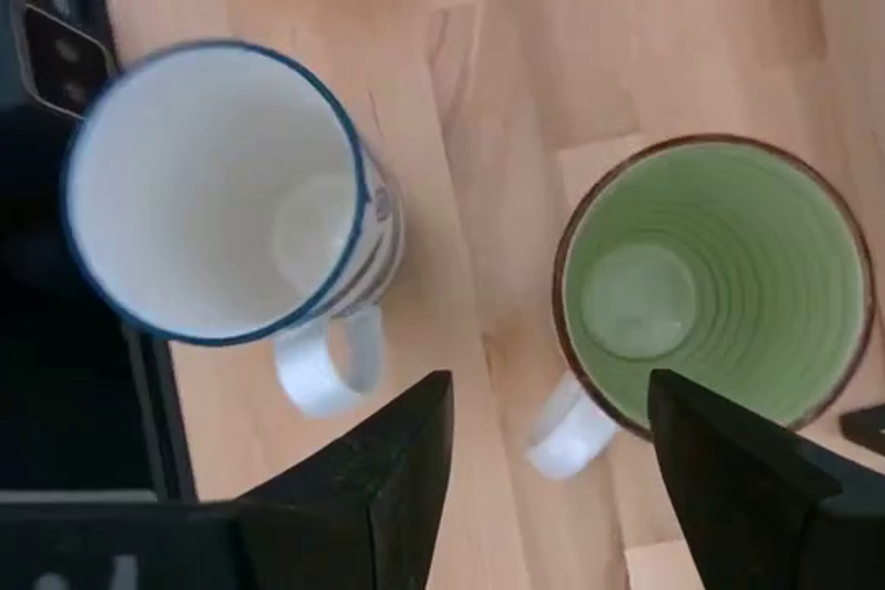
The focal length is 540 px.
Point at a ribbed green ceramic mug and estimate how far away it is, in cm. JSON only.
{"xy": [713, 294], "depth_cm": 22.4}
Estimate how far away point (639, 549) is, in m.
0.245
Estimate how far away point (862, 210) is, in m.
0.245
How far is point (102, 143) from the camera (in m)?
0.148
